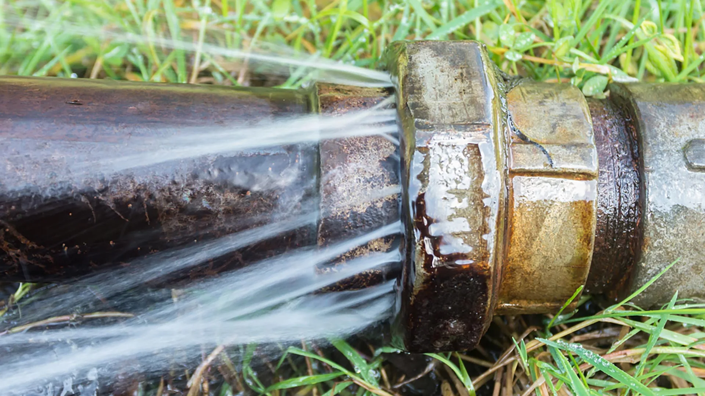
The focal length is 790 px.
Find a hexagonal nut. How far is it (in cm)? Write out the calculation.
Position in the image: (449, 193)
Edge pixels: (449, 43), (449, 349)
Size in pixels = 349 − 43 = 306 px
True size ≈ 7.5 cm
Depth = focal length × true size ÷ size in pixels = 790 × 7.5 ÷ 306 = 19.4 cm
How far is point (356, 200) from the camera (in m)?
0.197
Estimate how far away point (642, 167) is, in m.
0.208
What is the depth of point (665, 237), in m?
0.208
